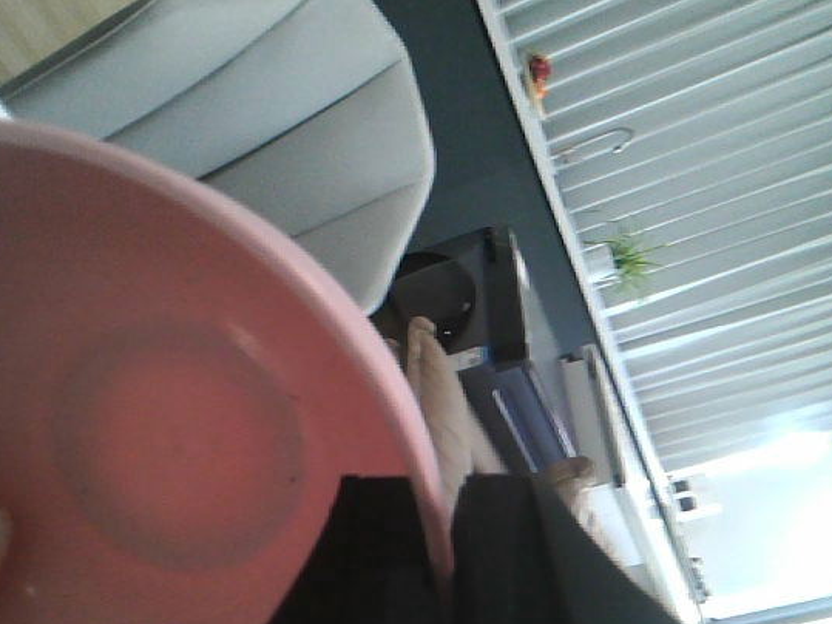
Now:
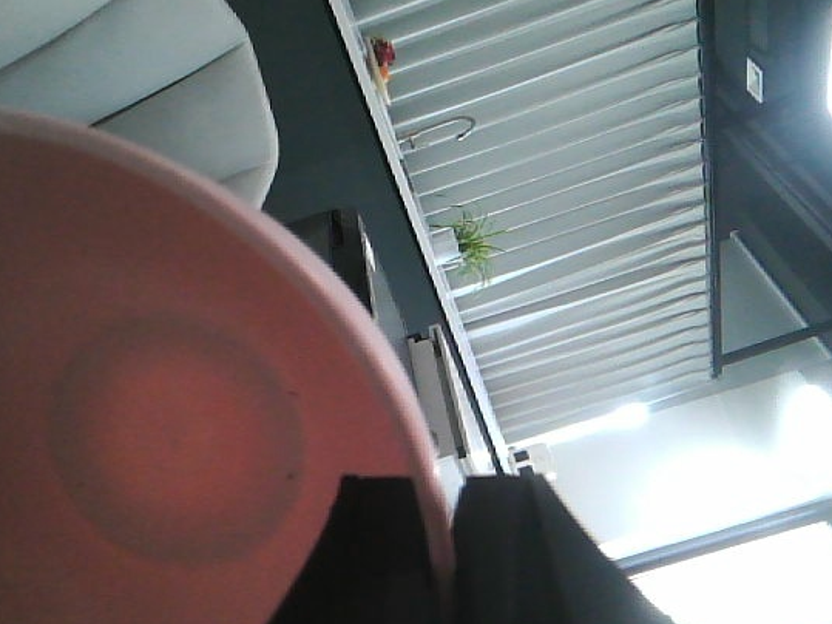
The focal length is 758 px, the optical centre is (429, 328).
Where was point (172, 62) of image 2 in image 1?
[331, 82]
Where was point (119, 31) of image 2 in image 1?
[282, 54]
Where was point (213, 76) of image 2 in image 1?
[371, 94]
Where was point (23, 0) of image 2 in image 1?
[194, 28]
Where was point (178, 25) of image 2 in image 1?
[338, 45]
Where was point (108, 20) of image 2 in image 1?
[272, 44]
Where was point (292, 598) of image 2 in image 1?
on the gripper
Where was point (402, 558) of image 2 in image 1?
on the gripper
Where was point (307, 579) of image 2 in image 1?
on the gripper
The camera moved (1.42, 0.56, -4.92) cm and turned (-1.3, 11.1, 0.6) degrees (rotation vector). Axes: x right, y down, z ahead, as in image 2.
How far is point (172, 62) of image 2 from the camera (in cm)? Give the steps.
Match in image 1: (331, 82)
Lens distortion: small
With the camera's turn undone = (331, 82) rotated by (1.3, -11.1, -0.6) degrees = (172, 53)
Parallax in y = 53 - 62 = -9 px, too small to triangulate
Depth by eye ≈ 99.0 cm
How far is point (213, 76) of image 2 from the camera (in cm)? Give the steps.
Match in image 1: (371, 94)
Lens distortion: small
With the camera's turn undone = (371, 94) rotated by (1.3, -11.1, -0.6) degrees = (215, 68)
Parallax in y = 68 - 76 = -8 px, too small to triangulate
Depth by eye ≈ 102.6 cm
